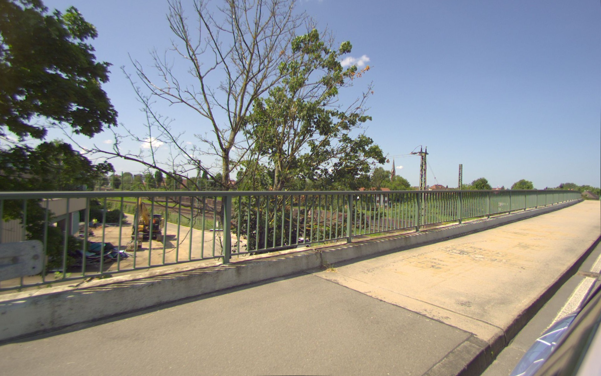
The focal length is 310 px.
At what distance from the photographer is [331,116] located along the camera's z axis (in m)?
7.93

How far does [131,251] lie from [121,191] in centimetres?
3675

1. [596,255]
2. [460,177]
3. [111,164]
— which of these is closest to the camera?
[596,255]

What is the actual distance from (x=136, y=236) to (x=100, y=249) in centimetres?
627

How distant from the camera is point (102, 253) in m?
30.9

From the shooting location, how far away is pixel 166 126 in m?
7.00

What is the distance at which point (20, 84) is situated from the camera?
517cm

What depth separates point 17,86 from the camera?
16.8ft

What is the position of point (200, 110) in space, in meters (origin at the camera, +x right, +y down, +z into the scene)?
(-2.64, -1.96, 8.52)

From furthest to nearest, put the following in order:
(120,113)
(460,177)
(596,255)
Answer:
(460,177)
(596,255)
(120,113)

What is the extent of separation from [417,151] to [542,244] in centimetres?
2739

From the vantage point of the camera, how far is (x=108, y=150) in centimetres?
777

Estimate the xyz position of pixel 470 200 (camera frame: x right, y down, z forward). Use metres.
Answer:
(5.22, 0.46, 9.31)

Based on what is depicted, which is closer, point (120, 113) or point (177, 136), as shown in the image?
point (120, 113)

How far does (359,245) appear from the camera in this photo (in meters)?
45.4

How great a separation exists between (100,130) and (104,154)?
1474 millimetres

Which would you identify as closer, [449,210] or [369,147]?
[449,210]

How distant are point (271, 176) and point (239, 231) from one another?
240 centimetres

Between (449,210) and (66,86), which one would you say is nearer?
(66,86)

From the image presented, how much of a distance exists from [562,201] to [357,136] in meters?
19.5

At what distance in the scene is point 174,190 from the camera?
3.54 meters

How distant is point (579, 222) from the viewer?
11372 mm

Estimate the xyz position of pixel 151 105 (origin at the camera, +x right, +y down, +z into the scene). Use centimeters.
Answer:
(-316, -166, 678)
